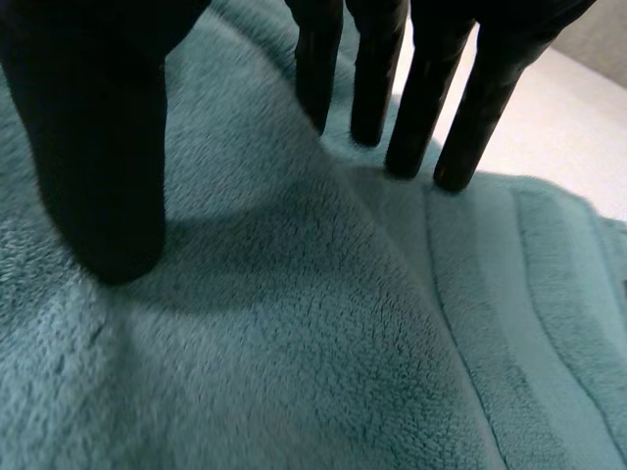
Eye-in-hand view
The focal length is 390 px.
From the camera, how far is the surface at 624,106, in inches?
approximately 20.3 in
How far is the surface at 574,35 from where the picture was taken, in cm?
approximately 64.3 cm
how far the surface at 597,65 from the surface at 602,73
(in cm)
approximately 2.3 cm
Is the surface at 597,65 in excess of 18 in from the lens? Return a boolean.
true
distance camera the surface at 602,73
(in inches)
approximately 23.5 in
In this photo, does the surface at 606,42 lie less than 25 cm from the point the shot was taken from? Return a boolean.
false
